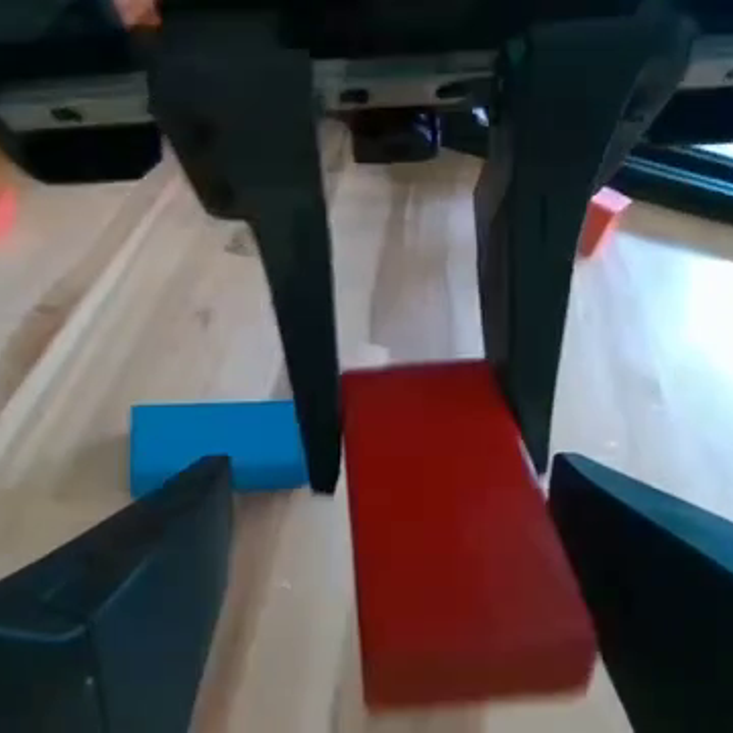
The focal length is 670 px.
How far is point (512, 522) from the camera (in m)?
0.095
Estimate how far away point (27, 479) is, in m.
0.215
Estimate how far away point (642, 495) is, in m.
0.088
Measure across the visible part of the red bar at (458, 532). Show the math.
Physical span ≈ 2.8 cm
Edge pixels: (354, 541), (553, 524)
Span in pixels = √((553 - 354)² + (541 - 524)²) = 200 px
